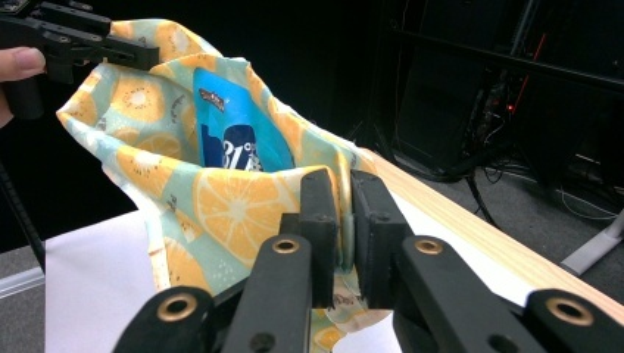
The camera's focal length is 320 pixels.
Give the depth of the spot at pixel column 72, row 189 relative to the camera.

Estimated at 1156 millimeters.

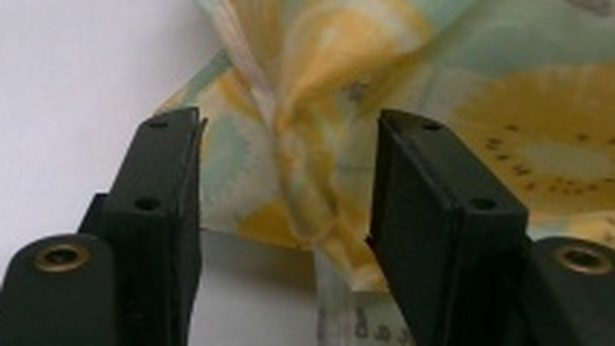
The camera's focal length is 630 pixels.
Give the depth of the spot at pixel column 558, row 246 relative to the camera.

Estimated at 79 millimeters.

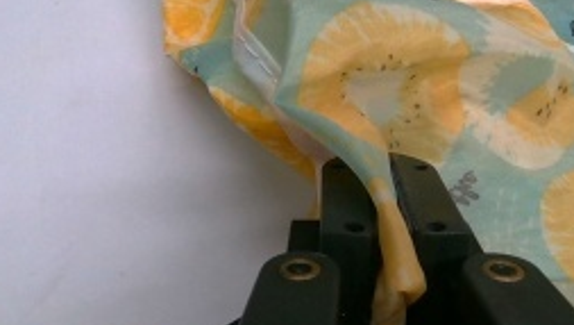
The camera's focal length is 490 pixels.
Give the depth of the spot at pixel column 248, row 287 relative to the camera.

Estimated at 133 millimeters.

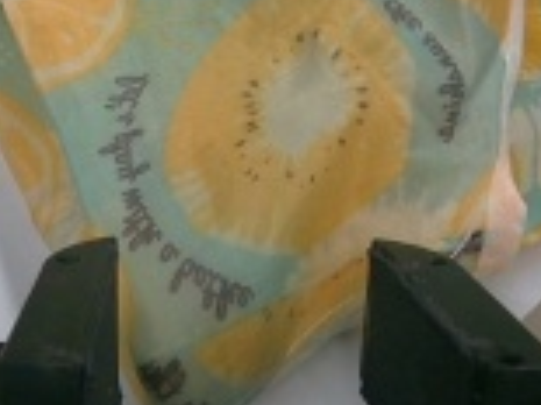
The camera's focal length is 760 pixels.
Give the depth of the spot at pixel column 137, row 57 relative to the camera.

Estimated at 139 millimeters.

